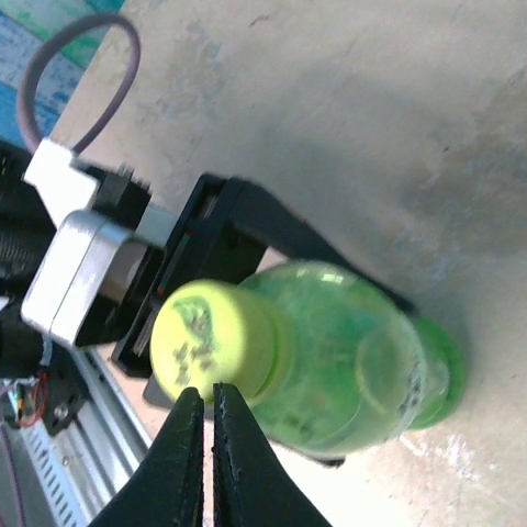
If a detector's box slid from the small green plastic bottle at [335, 372] onto the yellow-green cap at [217, 332] by mistake, did it slide left or right?
A. right B. left
Answer:
B
Would light from a torch held at the small green plastic bottle at [335, 372] have to travel right or left across the picture to reach the yellow-green cap at [217, 332]?
A. right B. left
Answer:
B
